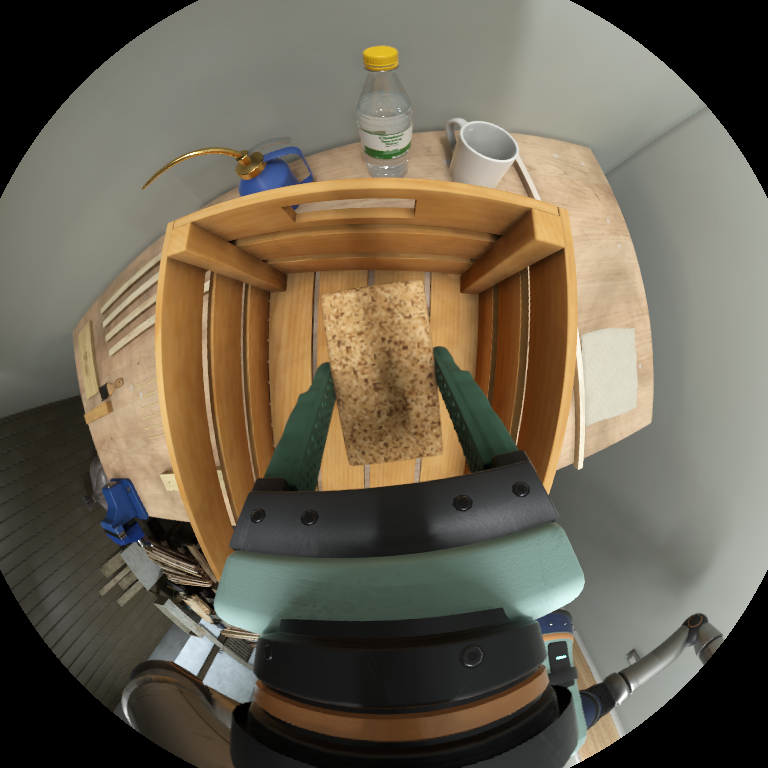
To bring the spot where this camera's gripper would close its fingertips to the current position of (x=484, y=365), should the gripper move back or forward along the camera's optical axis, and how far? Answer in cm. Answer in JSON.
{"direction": "forward", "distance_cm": 12.0}

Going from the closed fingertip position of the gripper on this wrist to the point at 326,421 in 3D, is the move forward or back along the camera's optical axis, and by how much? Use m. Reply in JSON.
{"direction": "back", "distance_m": 0.040}

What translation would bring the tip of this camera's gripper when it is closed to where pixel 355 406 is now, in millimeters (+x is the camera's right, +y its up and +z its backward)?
(-17, -25, 15)

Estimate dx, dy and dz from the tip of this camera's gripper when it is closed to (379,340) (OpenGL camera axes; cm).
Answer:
(-0.2, 1.3, 2.2)

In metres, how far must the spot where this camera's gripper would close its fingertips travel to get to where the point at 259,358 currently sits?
0.215

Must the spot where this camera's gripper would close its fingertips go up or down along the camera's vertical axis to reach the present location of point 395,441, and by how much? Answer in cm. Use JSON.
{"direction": "down", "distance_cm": 4.7}

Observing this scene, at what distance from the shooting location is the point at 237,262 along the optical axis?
7.78 inches

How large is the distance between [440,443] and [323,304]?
0.110m

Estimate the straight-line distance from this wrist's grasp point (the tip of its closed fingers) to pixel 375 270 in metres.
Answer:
0.200

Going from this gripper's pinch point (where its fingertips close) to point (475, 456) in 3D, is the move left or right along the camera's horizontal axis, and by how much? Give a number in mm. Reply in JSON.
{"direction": "right", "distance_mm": 32}

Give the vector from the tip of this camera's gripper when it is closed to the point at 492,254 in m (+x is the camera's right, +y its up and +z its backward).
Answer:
(0.095, 0.101, -0.024)

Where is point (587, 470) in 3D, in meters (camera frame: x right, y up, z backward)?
(0.842, -0.358, -0.787)

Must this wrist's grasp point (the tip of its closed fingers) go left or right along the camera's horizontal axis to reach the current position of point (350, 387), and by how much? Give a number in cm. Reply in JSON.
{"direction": "left", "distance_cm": 1.9}

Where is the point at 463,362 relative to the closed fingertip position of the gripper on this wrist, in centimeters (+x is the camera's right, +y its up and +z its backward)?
(10.5, 1.6, -16.0)

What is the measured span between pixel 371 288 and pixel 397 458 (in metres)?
0.104

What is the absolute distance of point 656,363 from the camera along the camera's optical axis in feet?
1.309

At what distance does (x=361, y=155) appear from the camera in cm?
29.2

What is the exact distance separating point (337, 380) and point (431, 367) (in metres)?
0.056

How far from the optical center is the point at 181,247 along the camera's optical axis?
0.415ft

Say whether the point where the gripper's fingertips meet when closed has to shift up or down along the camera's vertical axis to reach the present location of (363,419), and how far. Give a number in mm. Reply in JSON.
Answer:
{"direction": "down", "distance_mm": 33}
